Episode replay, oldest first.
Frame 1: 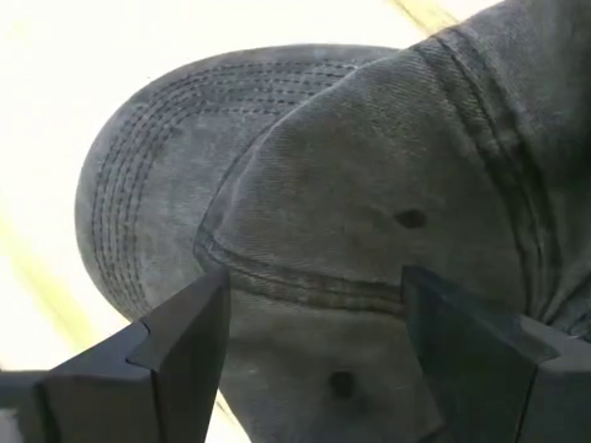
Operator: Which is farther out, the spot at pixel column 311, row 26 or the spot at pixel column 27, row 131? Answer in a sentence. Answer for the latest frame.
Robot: Of the spot at pixel column 311, row 26 and the spot at pixel column 27, row 131, the camera is farther from the spot at pixel column 27, row 131.
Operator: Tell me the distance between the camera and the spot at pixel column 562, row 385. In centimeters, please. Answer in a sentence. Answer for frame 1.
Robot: Measured from the camera, the spot at pixel column 562, row 385 is 6.1cm away.
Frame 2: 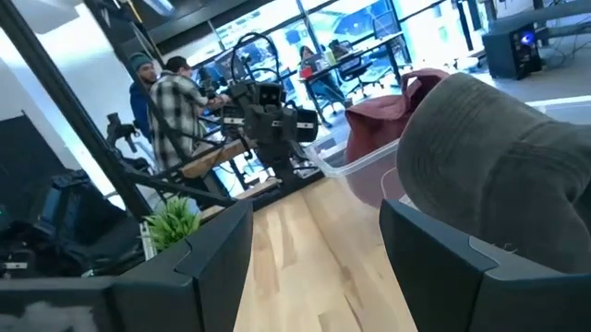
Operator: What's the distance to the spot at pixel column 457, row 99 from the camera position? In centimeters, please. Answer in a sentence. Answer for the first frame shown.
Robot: By my estimate, the spot at pixel column 457, row 99 is 9.8cm from the camera.
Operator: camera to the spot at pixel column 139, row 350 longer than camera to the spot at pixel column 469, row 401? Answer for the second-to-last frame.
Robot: No.
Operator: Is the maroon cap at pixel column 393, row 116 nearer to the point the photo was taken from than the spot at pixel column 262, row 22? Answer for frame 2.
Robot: Yes.
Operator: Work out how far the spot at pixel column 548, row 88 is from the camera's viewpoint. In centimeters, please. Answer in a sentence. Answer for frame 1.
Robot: Relative to the camera, the spot at pixel column 548, row 88 sits at a depth of 9.5cm.
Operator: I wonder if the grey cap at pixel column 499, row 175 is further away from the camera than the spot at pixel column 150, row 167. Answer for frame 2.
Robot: No.
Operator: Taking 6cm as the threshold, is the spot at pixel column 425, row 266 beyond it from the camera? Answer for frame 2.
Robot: Yes.
